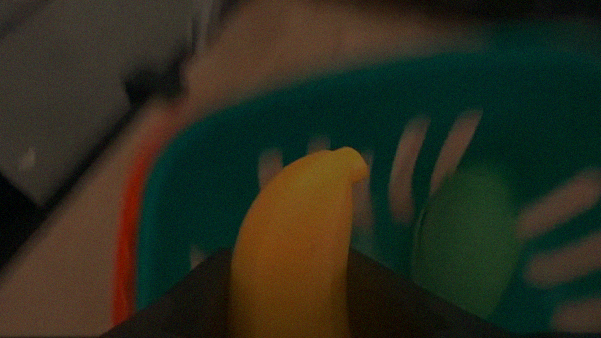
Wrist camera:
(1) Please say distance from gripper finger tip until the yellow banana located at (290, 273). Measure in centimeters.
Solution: 2.2 cm
